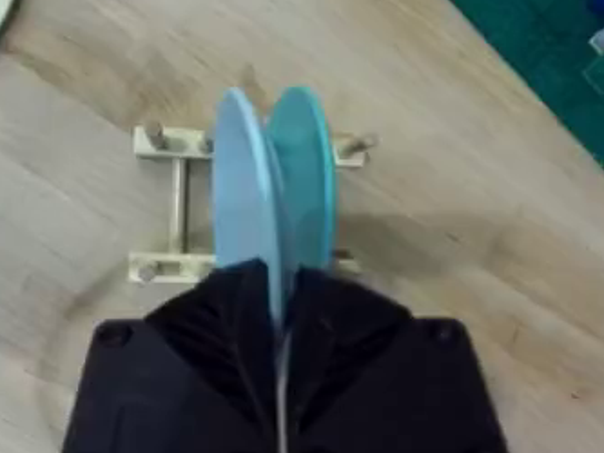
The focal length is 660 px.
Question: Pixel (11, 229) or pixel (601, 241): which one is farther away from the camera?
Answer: pixel (601, 241)

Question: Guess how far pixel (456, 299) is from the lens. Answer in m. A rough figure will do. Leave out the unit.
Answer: 0.40

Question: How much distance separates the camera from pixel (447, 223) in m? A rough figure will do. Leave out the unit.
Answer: 0.39

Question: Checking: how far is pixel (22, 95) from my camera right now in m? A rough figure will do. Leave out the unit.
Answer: 0.35

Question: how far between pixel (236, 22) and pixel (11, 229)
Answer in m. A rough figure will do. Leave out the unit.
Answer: 0.17

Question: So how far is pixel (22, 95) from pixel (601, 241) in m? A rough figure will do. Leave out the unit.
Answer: 0.35

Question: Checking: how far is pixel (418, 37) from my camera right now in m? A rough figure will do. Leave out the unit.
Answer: 0.39

